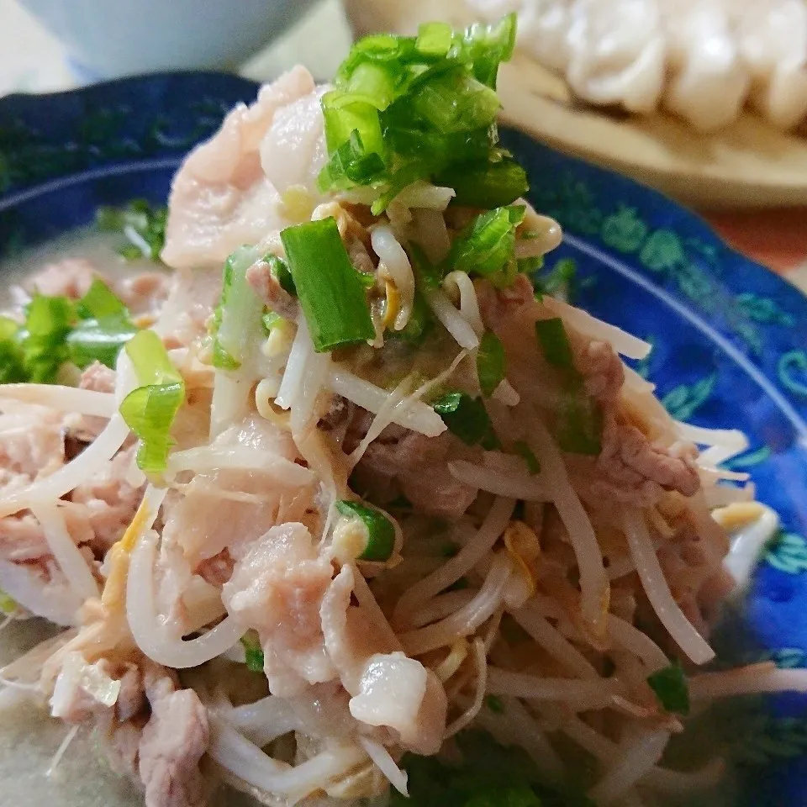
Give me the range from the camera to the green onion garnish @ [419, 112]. It's about 174 mm away.
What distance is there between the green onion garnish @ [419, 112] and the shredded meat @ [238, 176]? 47 mm or so.
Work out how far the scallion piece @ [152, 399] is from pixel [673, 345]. approx 119 mm
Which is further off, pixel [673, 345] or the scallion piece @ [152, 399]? Pixel [673, 345], by depth.
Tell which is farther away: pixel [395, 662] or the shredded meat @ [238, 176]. the shredded meat @ [238, 176]
